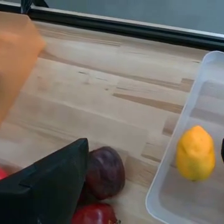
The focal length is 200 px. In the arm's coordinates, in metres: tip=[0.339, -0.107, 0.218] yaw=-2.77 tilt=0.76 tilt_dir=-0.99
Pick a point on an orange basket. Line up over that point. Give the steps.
Orange basket: pixel (0, 74)
Spot straight below the gripper: (175, 176)
Gap right in the picture ~ -0.306 m
Gap up in the picture ~ 0.177 m
Picture right, in the arm's axes = (cos(yaw), sin(yaw)) = (cos(-2.77), sin(-2.77)) = (-0.932, -0.363)
Picture up, in the arm's axes = (-sin(yaw), cos(yaw)) = (0.363, -0.932)
Move = gap right * picture right + gap up * picture up = -0.306 * (-0.932, -0.363) + 0.177 * (0.363, -0.932) = (0.349, -0.054) m
Target = tip + move = (0.339, -0.107) + (0.349, -0.054) = (0.688, -0.161) m
Length of the move = sqrt(0.349**2 + (-0.054)**2) = 0.353 m
Lined up already (within 0.02 m)? 0.353 >= 0.02, so no
